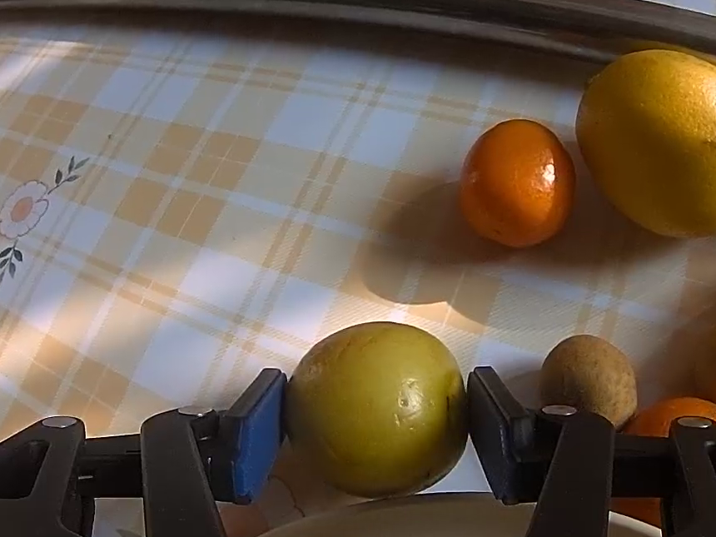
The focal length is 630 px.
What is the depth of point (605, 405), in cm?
14.5
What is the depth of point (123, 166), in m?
0.251
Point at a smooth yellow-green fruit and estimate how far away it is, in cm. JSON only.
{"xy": [375, 401], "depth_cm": 12.3}
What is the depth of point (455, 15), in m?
0.228
